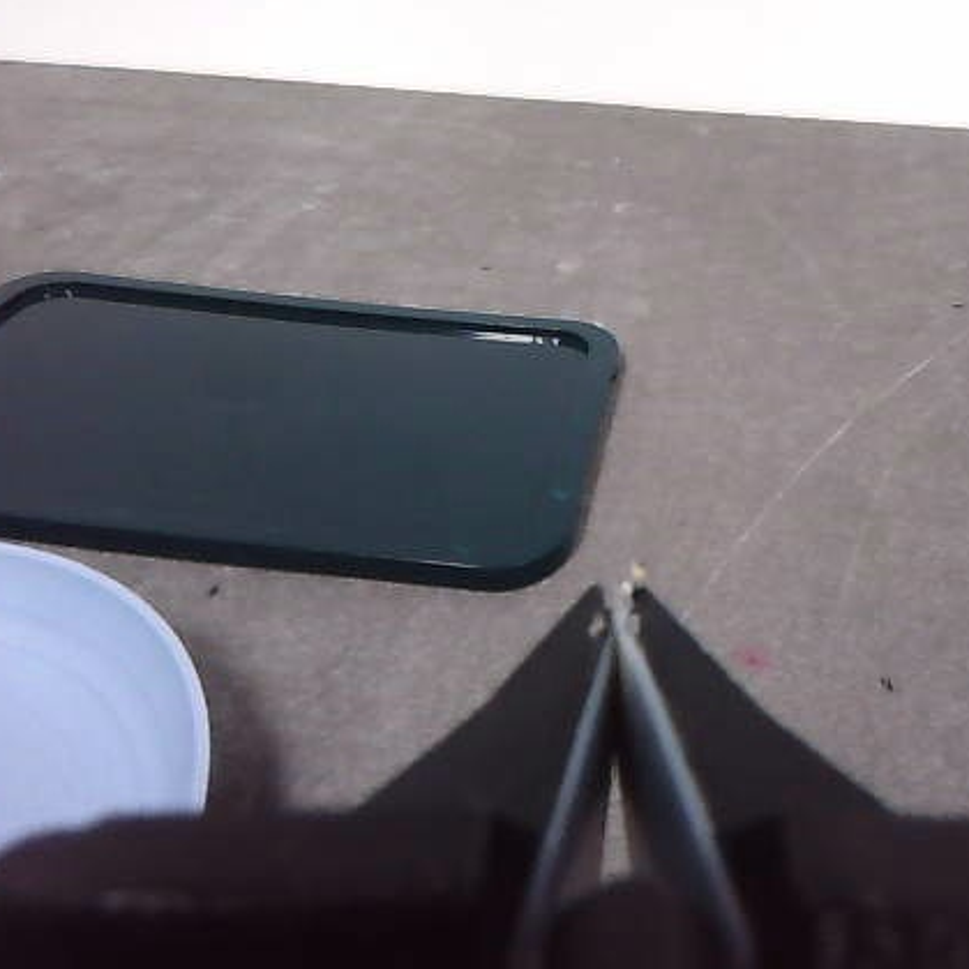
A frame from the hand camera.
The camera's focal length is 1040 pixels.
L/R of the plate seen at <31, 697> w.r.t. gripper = left
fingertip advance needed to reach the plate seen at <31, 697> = 12 cm
